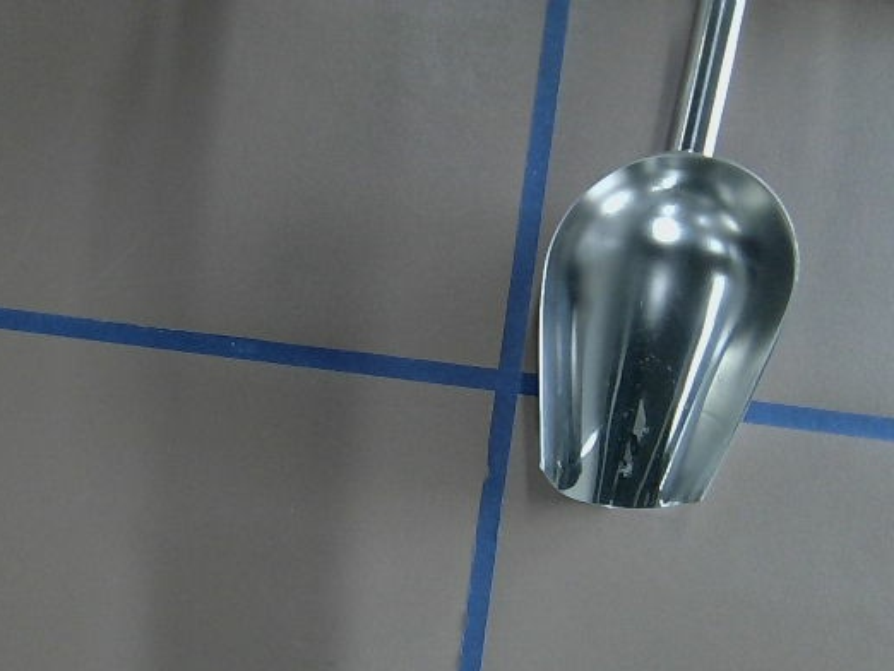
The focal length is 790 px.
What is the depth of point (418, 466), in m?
0.361
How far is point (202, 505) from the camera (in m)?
0.368
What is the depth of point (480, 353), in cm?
35.9
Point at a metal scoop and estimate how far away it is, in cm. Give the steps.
Location: (663, 327)
Edges: (563, 218), (789, 293)
Size in the image = √((789 − 563)² + (293 − 218)²) = 238 px
Actual size ≈ 9.3 cm
Distance from the camera = focal length × actual size ÷ size in the image = 790 × 9.3 ÷ 238 = 30.9 cm
